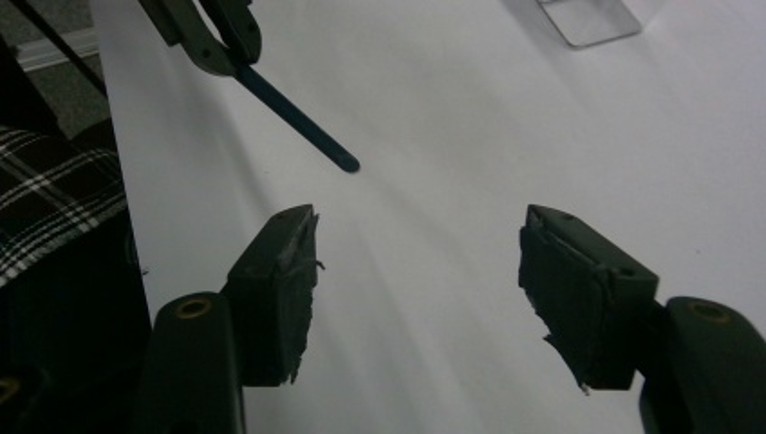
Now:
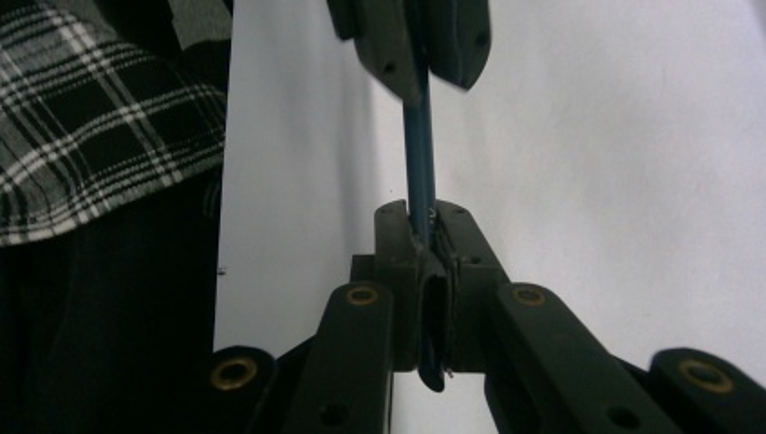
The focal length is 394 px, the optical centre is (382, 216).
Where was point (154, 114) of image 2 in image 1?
[58, 179]
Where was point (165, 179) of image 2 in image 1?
[82, 227]
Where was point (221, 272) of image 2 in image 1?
[144, 272]
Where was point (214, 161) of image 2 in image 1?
[123, 204]
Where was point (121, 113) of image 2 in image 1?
[27, 184]
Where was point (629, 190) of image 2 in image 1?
[442, 121]
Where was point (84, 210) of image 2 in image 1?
[11, 267]
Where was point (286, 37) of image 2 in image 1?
[155, 89]
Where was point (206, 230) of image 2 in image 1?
[131, 261]
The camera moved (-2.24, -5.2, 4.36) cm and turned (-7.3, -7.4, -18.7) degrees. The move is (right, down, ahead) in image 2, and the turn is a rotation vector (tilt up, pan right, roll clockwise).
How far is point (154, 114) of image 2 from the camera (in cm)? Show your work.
Same point in image 1: (58, 179)
Lens distortion: small
With the camera's turn undone = (58, 179) rotated by (7.3, 7.4, 18.7) degrees = (160, 44)
Shift in y = 44 - 114 = -70 px
Pixels from centre = 44 - 216 = -172 px
Depth = (focal length * move down - pixels from centre * move ahead) / shift = (394 * (-5.2) - (-172) * 4.36) / (-70) = (-2048.8 - (-749.92)) / (-70) = -1298.88 / (-70) = 18.6 cm
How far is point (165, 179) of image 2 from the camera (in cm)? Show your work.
Same point in image 1: (82, 227)
Lens distortion: small
With the camera's turn undone = (82, 227) rotated by (7.3, 7.4, 18.7) degrees = (169, 96)
Shift in y = 96 - 179 = -83 px
Pixels from centre = 96 - 216 = -120 px
Depth = (focal length * move down - pixels from centre * move ahead) / shift = (394 * (-5.2) - (-120) * 4.36) / (-83) = (-2048.8 - (-523.2)) / (-83) = -1525.6 / (-83) = 18.4 cm
